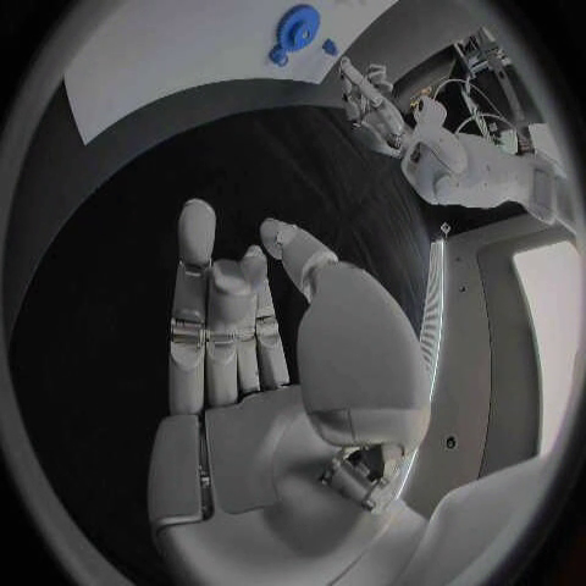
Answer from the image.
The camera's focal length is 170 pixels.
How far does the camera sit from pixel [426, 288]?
1847 mm

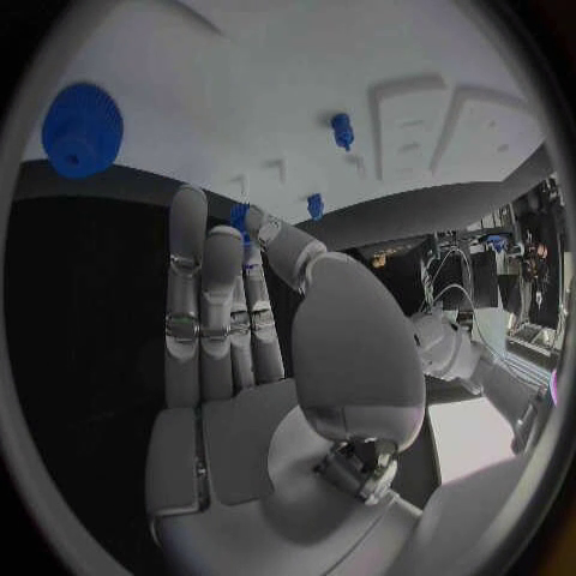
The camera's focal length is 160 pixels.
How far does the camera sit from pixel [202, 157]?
105 mm

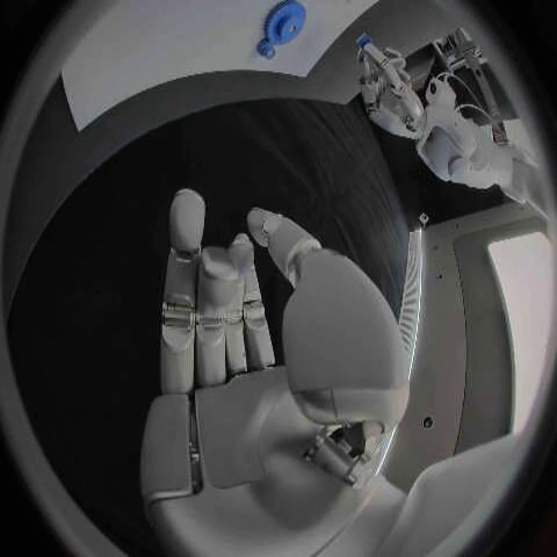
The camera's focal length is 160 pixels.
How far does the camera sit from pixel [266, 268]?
667 mm

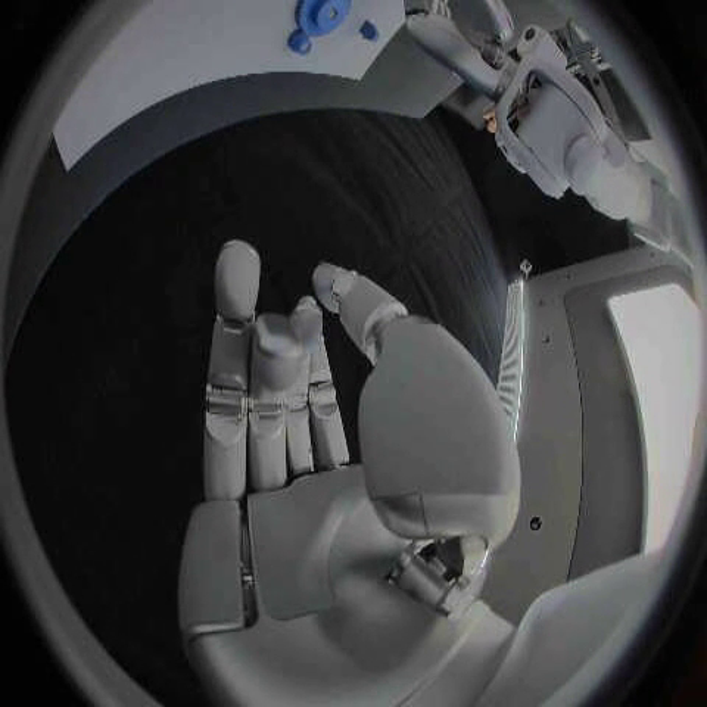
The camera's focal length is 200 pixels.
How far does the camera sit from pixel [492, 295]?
1744 mm

